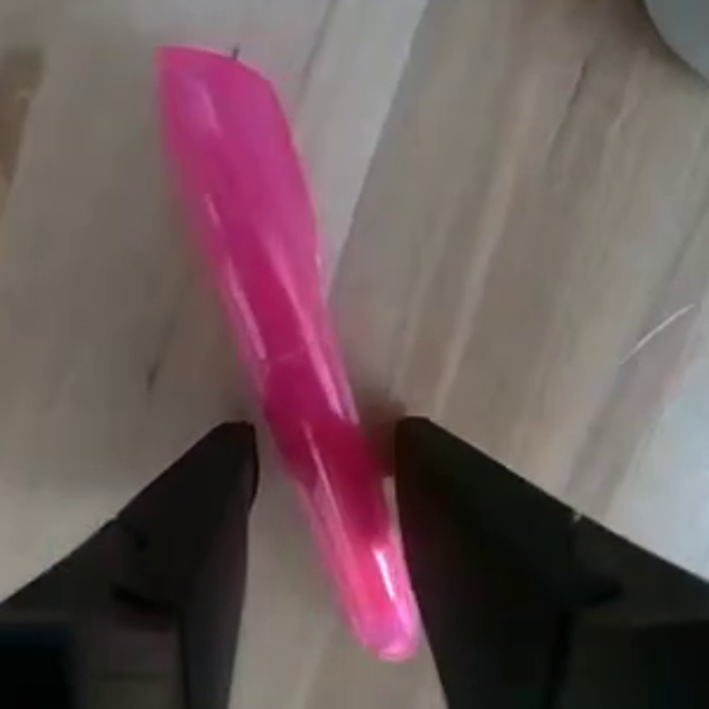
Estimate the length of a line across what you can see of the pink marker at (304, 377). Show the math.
Physical size: about 7.7 cm
Edge pixels: (198, 49), (396, 660)
Apparent size = sqrt((396 - 198)^2 + (660 - 49)^2) = 642 px
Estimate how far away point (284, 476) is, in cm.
9.3
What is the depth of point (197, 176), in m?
0.081
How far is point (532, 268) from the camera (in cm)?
9.2
